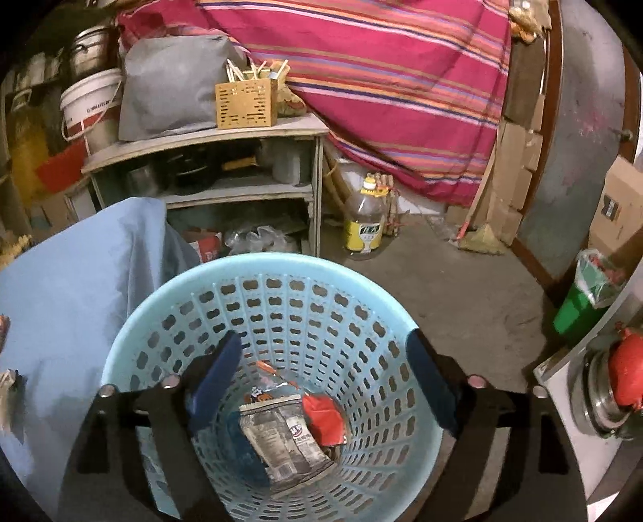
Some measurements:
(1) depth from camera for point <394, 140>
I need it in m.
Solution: It's roughly 0.944m from the lens.
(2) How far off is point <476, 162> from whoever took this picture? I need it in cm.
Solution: Around 107.6cm.
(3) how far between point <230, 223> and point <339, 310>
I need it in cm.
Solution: Straight line: 80.0cm.
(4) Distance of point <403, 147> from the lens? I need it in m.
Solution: Close to 0.972m.
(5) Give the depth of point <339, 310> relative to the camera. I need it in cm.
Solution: Depth: 24.4cm.
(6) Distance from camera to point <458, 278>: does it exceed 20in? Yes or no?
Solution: yes
